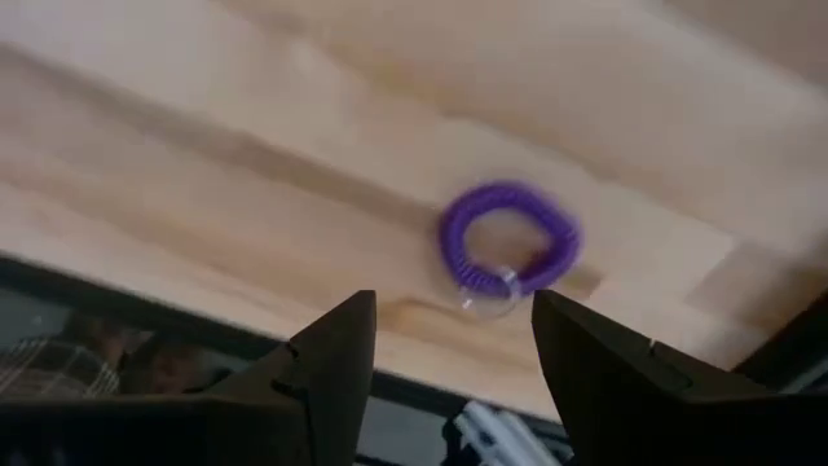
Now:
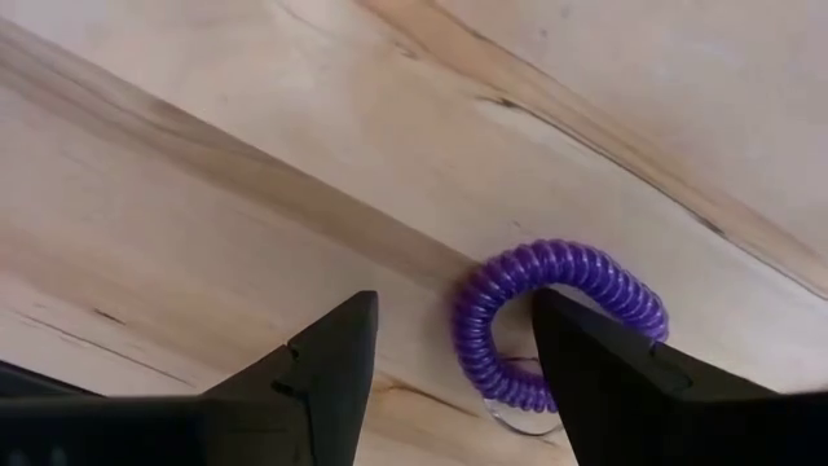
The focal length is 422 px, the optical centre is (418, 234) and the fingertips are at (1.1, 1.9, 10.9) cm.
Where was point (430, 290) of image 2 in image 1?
[418, 228]
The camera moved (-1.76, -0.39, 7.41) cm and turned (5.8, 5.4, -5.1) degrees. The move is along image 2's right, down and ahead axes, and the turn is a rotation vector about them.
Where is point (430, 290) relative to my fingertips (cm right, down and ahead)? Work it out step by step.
In image 1: (418, 228)
Lens distortion: small
Without the rotation = (418, 228) rotated by (-5.8, -5.4, 5.1) degrees = (377, 269)
Parallax in x = 377 - 430 = -53 px
Pixels from centre = 377 - 418 = -41 px
Depth = (focal length * move right - pixels from centre * move ahead) / parallax = (422 * (-1.76) - (-41) * 7.41) / (-53) = (-742.72 - (-303.81)) / (-53) = -438.91 / (-53) = 8.3 cm
Right of the camera = (x - centre x) * depth / focal length = (430 - 418) * 8.3 / 422 = 0.2 cm
Down from the camera = (y - centre y) * depth / focal length = (290 - 234) * 8.3 / 422 = 1.1 cm
From the fingertips = (right, down, depth) - fingertips = (0.2, 1.1, 8.3) - (1.1, 1.9, 10.9) = (-0.9, -0.8, -2.6) cm
Between the fingers? maybe
